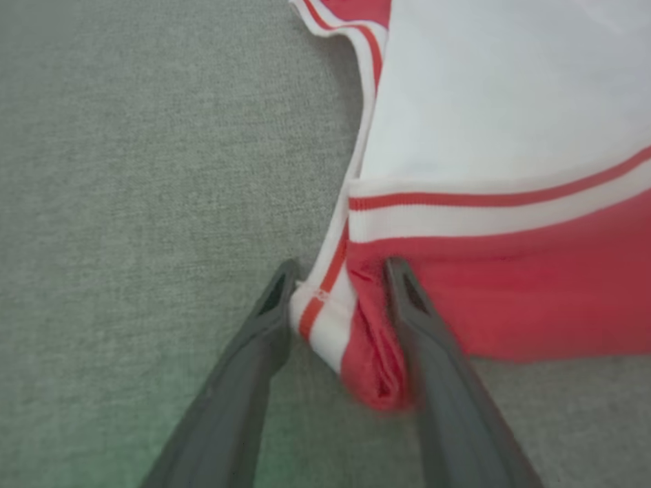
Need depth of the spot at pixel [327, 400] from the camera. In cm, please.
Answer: The depth is 8.7 cm.
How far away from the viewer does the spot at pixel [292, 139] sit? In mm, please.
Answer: It's 117 mm away.
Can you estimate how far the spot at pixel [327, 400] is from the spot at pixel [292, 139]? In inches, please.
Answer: 3.3 in
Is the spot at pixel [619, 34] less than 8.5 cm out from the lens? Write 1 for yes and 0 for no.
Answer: 0
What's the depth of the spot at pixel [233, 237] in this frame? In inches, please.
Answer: Roughly 4.1 in from the viewpoint.
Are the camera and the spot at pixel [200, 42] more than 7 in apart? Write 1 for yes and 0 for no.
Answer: 0
